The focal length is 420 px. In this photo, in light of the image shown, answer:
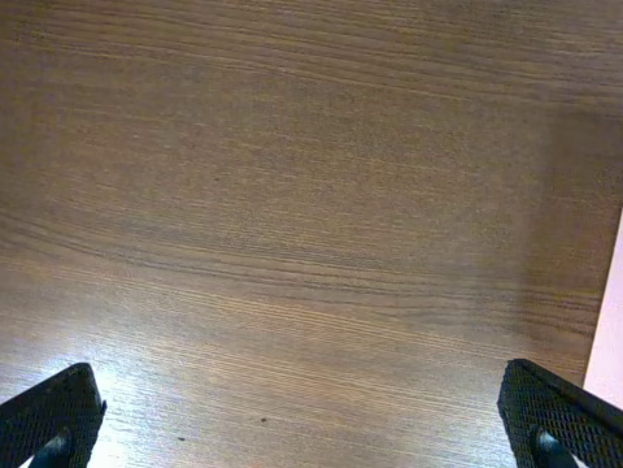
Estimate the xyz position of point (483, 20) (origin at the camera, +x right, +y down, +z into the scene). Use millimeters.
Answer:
(124, -154, 305)

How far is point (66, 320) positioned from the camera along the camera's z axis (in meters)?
0.36

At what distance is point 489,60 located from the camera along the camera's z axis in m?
0.31

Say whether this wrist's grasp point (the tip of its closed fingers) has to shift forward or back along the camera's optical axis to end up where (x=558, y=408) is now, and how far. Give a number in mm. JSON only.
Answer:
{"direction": "back", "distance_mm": 20}

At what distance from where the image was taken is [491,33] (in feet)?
1.00

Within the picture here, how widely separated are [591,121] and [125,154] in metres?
0.35

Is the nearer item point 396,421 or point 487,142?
point 487,142

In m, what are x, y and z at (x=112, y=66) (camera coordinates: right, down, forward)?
(-0.160, -0.134, 0.334)

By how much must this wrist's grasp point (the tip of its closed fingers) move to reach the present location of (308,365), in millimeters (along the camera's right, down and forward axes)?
(-1, 73, 246)

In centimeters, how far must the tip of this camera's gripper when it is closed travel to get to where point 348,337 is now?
24.7

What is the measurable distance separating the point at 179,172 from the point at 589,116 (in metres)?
0.31

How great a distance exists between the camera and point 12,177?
1.149 ft

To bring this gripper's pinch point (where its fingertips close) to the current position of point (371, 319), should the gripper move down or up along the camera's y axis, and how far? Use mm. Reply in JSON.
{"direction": "down", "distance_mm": 33}

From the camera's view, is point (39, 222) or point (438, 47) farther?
point (39, 222)

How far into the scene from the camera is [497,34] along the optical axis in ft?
1.00

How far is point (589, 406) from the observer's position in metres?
0.07

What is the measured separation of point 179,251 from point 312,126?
0.15 m

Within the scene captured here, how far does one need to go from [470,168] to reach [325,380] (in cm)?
20.0

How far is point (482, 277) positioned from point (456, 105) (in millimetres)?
130

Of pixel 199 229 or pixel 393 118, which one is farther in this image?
pixel 199 229

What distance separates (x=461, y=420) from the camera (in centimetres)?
33.3

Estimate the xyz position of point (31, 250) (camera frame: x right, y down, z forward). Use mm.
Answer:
(-240, 14, 355)

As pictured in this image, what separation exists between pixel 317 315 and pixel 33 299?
0.25 meters

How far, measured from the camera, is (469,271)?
32.2 cm

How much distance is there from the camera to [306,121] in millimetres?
323
